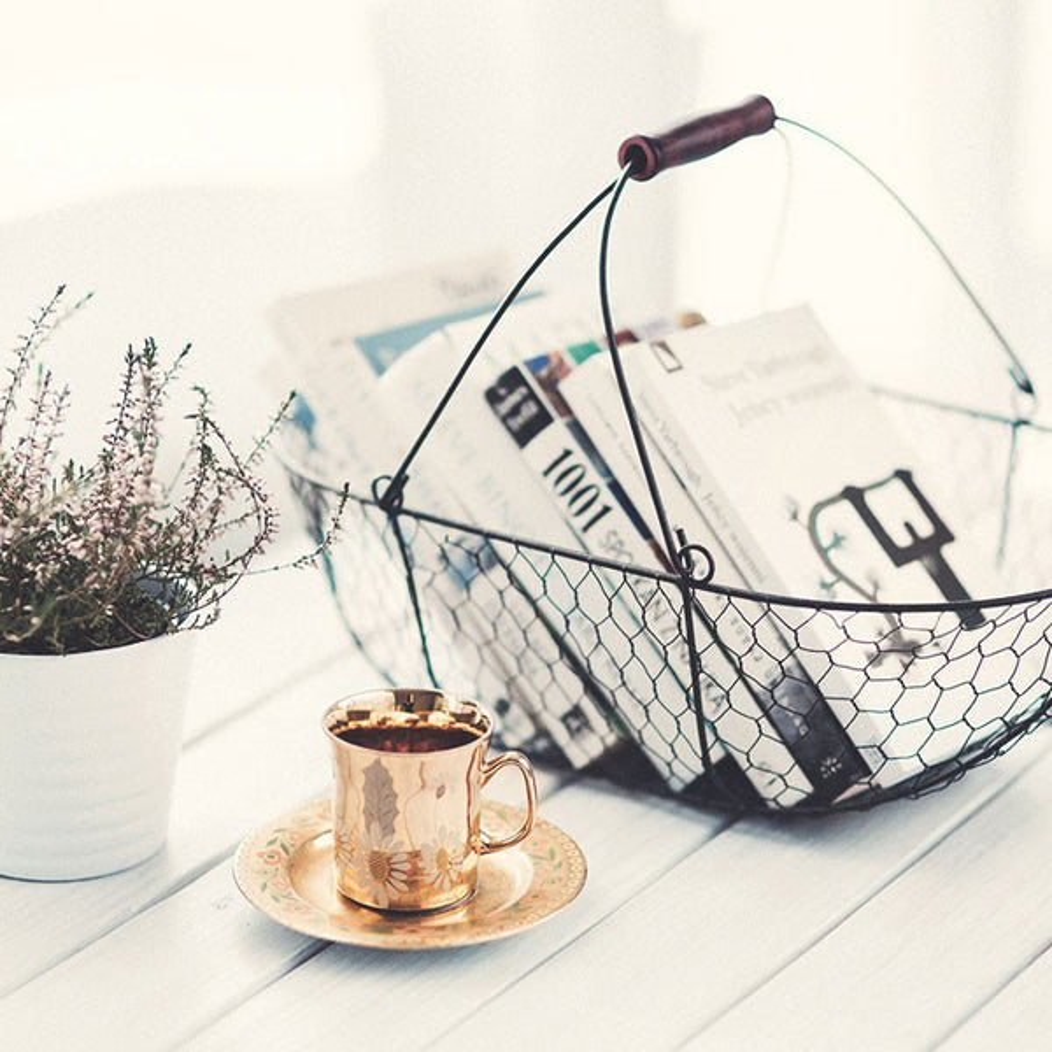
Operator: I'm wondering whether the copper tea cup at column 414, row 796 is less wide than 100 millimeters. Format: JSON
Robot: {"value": true}
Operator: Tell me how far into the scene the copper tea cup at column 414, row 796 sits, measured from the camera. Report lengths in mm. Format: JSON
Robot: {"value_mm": 768}
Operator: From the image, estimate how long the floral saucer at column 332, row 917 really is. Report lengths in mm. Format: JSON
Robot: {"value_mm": 118}
